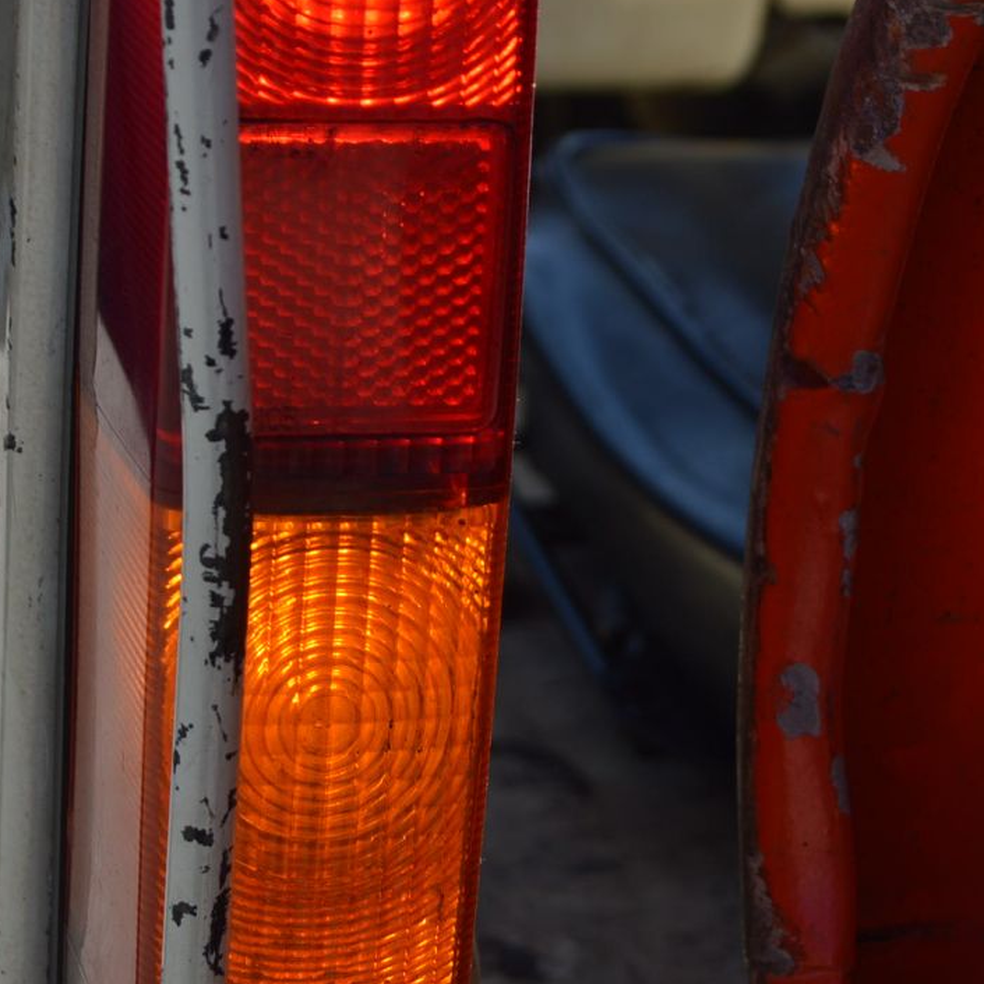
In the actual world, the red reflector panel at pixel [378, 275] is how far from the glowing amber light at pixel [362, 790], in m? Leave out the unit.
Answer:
0.096
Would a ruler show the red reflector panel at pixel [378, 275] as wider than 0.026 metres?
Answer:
Yep.
